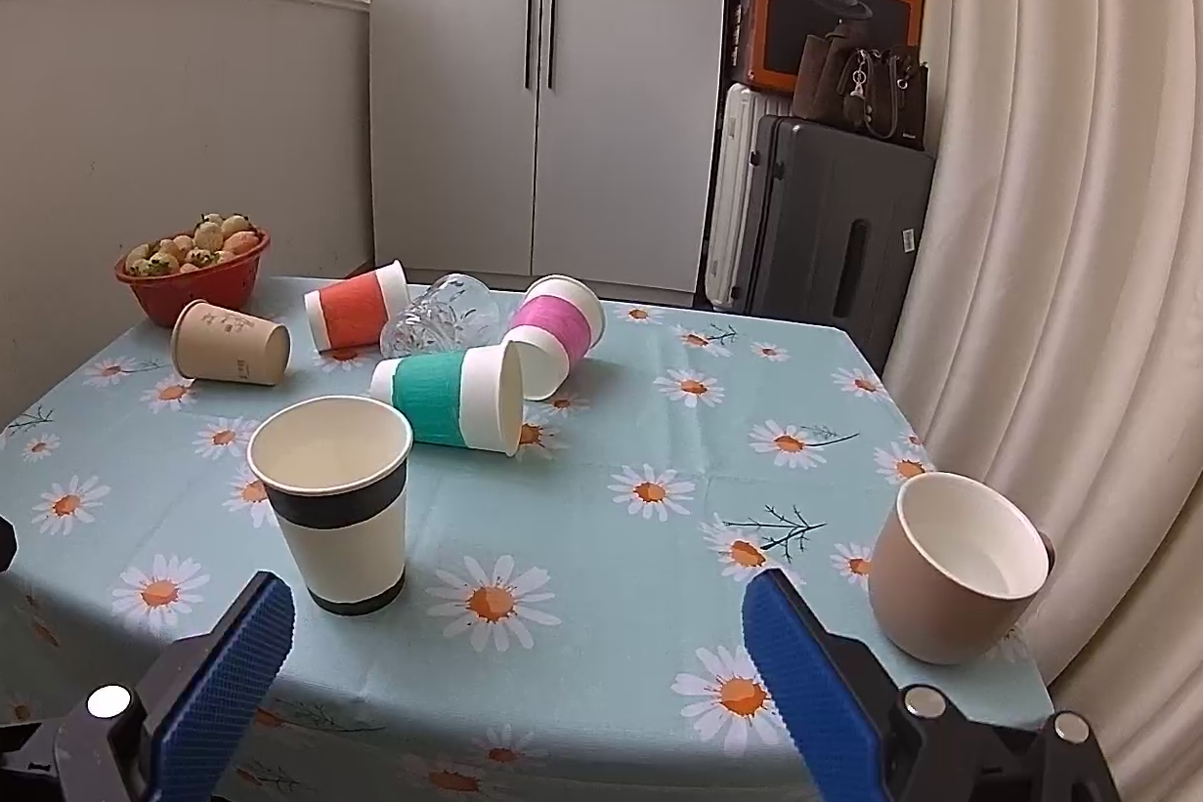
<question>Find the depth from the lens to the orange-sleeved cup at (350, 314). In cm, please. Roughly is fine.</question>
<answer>Depth: 51 cm.</answer>
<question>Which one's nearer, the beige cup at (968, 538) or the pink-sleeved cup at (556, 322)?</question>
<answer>It looks like the beige cup is nearer.</answer>
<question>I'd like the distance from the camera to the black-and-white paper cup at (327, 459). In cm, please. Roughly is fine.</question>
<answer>The camera is 28 cm from the black-and-white paper cup at (327, 459).</answer>
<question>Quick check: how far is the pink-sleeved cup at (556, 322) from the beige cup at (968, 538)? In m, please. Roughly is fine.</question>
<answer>Close to 0.33 m.</answer>
